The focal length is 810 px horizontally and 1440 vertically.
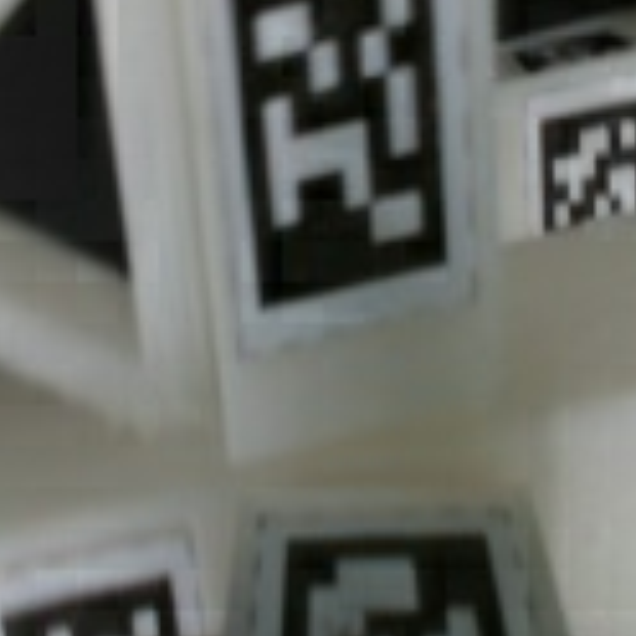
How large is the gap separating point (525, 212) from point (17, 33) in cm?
11.3

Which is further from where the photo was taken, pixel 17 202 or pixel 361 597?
pixel 17 202

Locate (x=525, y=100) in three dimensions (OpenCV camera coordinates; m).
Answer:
(0.040, -0.024, 0.155)

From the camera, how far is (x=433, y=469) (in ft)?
0.295

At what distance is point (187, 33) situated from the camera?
8.1 cm

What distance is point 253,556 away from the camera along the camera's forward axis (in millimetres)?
75

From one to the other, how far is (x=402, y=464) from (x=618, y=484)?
0.024 m

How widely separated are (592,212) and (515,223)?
0.58 inches

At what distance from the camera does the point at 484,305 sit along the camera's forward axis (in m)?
0.087

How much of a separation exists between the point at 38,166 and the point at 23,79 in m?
0.012

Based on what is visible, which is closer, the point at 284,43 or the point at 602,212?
the point at 284,43

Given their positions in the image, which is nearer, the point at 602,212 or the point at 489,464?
the point at 489,464

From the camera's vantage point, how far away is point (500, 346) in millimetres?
88

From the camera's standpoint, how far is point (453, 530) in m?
0.076

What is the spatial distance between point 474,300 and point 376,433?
0.54 inches

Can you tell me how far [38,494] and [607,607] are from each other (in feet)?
0.217

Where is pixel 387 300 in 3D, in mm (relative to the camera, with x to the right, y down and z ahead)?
(7, -1, 87)

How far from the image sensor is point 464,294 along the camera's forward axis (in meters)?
0.087

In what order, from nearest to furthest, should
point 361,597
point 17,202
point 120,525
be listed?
point 361,597 → point 120,525 → point 17,202

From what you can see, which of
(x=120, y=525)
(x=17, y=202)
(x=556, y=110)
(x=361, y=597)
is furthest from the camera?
(x=17, y=202)

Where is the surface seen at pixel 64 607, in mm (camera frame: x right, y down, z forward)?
(-29, 19, 95)

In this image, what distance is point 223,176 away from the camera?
8.5cm

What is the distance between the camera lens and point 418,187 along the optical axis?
85mm
